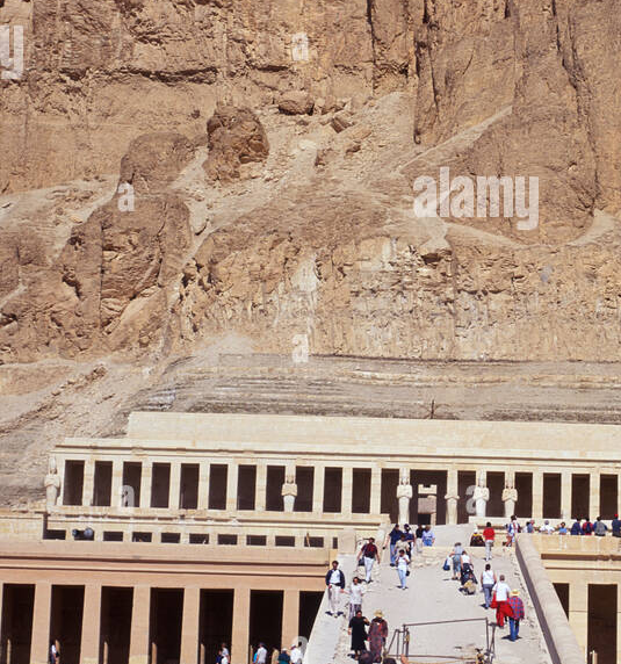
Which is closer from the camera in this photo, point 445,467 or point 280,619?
point 280,619

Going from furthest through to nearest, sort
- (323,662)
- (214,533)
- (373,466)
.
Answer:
(373,466), (214,533), (323,662)

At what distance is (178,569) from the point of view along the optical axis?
159 feet

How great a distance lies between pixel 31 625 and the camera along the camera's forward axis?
167 ft

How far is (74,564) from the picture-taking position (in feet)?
161

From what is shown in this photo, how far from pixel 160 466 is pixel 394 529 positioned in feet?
74.8

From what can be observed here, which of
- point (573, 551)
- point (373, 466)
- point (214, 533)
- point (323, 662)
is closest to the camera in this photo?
point (323, 662)

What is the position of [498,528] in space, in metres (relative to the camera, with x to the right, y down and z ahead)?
(5.31, 5.56, 53.83)

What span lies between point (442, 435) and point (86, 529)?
788 inches

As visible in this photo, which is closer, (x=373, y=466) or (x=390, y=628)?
(x=390, y=628)

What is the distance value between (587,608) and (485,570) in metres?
7.97

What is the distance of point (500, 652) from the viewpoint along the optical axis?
3241 centimetres

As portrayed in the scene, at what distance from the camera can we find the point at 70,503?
7128 centimetres

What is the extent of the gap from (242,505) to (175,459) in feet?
10.0

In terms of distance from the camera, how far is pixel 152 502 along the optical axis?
71.8 metres

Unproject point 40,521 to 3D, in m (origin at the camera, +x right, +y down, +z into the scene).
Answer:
(-8.04, 5.65, 58.14)

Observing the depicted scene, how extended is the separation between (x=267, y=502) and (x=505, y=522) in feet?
55.6

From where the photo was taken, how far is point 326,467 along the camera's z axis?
70477mm

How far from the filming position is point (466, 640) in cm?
3436

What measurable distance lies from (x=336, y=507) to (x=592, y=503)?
9.72 meters

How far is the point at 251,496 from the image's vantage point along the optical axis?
72.1 meters

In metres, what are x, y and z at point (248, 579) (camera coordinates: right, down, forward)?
(-1.49, 6.11, 47.63)

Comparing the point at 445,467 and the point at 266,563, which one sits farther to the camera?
the point at 445,467
